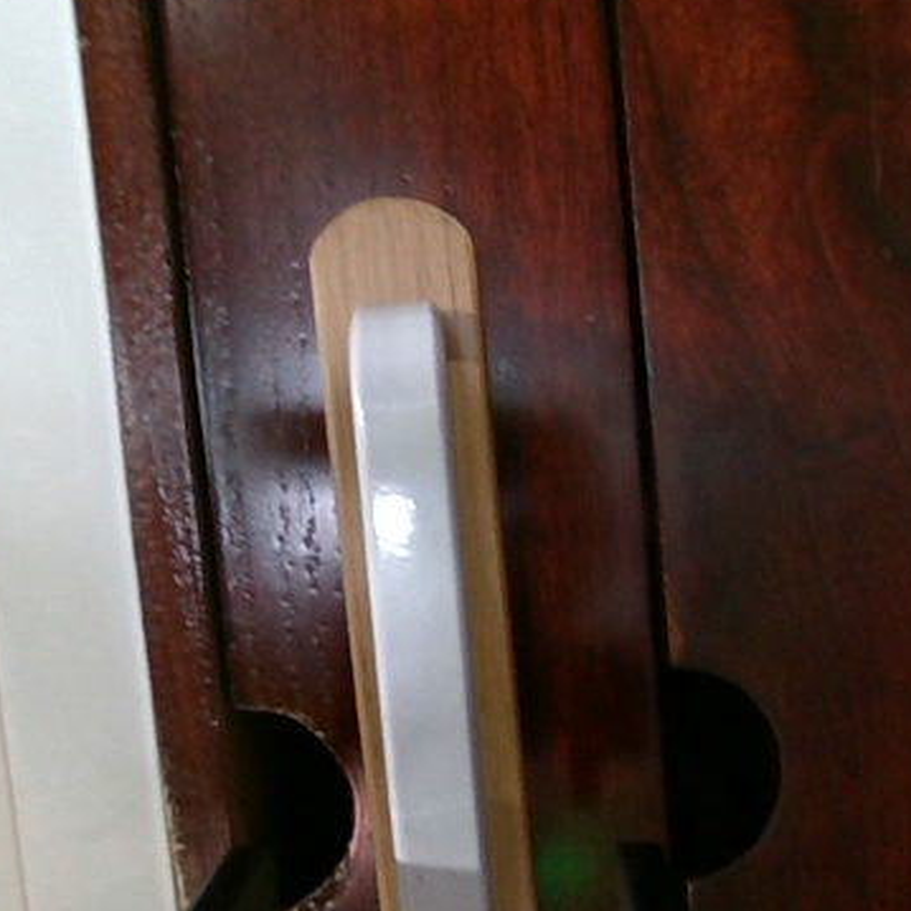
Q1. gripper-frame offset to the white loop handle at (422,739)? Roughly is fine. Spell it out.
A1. Left: zero centimetres, then up: two centimetres, then back: one centimetre

